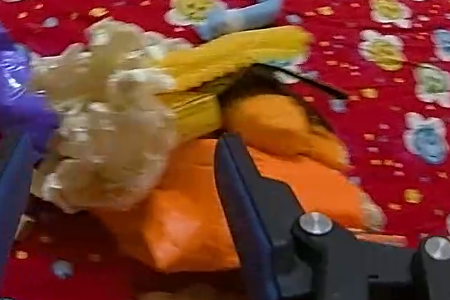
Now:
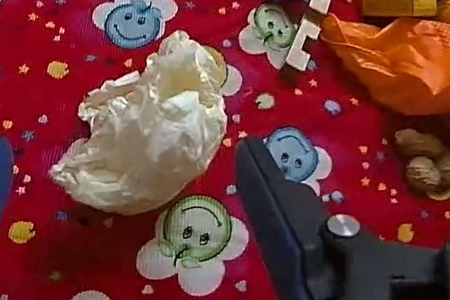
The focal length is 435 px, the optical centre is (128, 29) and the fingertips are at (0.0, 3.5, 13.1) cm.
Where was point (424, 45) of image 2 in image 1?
[195, 182]
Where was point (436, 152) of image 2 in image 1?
out of view
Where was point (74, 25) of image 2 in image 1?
out of view
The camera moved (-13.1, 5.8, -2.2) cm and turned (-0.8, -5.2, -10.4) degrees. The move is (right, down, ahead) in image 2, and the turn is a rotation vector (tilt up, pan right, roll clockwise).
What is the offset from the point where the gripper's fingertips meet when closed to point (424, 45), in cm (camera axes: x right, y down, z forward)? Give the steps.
Match in image 1: (195, 182)
Lens distortion: too large to triangulate
Estimated depth ≈ 18.8 cm
Right of the camera ≈ 15.4 cm
Down from the camera ≈ 0.8 cm
From the fingertips = (right, down, depth) - fingertips = (15.4, 0.8, 18.8) - (0.0, 3.5, 13.1) = (15.4, -2.7, 5.7) cm
If I closed now, would that point be between the fingertips? no
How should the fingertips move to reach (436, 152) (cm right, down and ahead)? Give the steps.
Match in image 1: out of view, so can't triangulate
Estimated depth ≈ 16.8 cm
Right of the camera ≈ 15.2 cm
Down from the camera ≈ 6.1 cm
From the fingertips = (right, down, depth) - fingertips = (15.2, 6.1, 16.8) - (0.0, 3.5, 13.1) = (15.2, 2.6, 3.7) cm
If I closed now, would that point be between the fingertips? no
